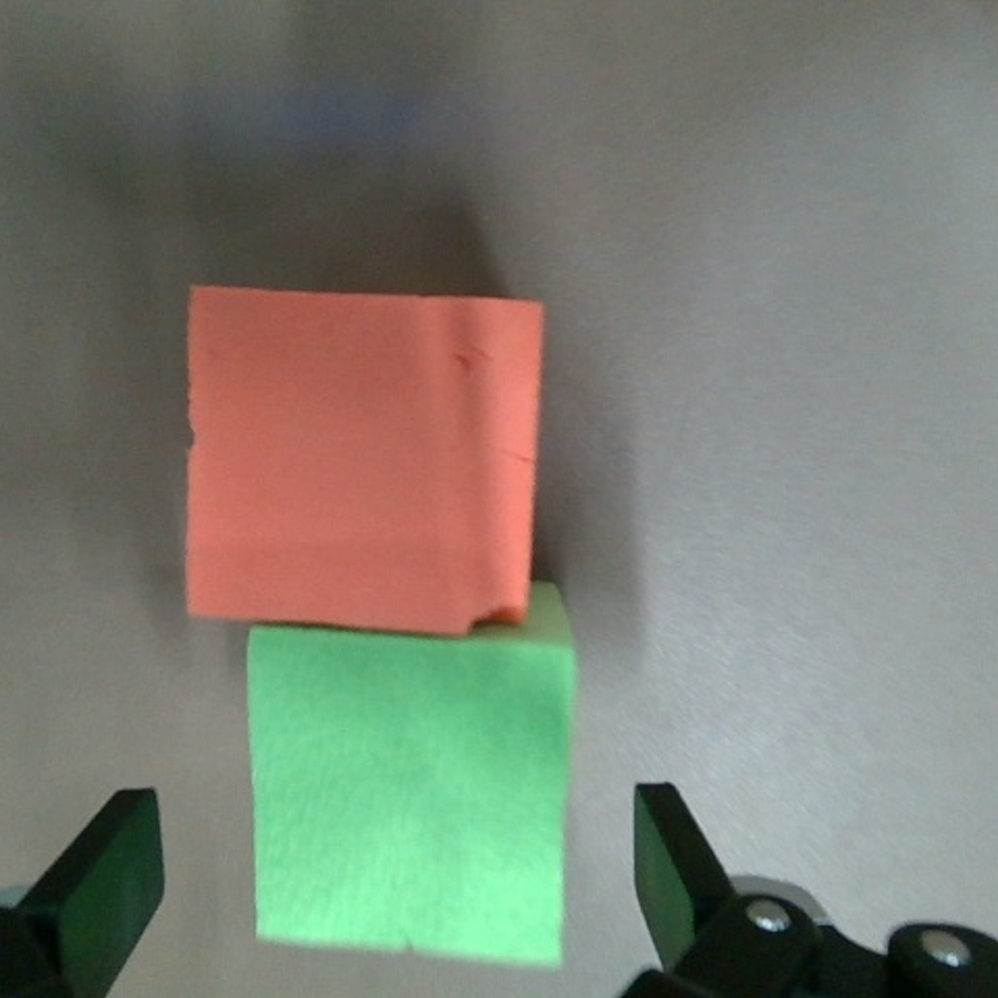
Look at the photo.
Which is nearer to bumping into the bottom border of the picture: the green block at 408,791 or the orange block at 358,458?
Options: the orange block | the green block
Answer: the green block
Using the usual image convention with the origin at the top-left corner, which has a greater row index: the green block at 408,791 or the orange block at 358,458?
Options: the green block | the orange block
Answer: the green block
